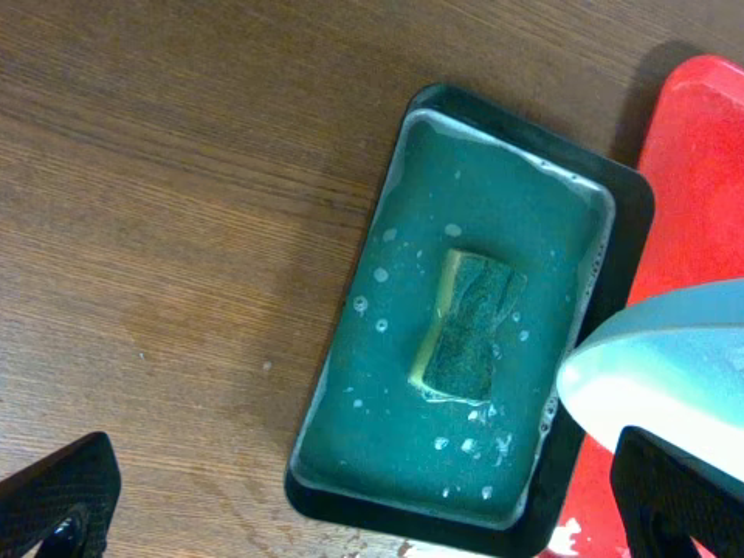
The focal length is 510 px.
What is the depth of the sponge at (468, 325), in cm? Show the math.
Real size ≈ 9.8 cm
Endpoints: (446, 398), (489, 258)
Size in the image = √((489 − 446)² + (398 − 258)²) = 146 px
Depth = focal length × real size ÷ size in the image = 510 × 9.8 ÷ 146 = 34.2 cm
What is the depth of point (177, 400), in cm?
31.0
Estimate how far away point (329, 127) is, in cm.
32.6
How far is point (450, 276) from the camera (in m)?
0.336
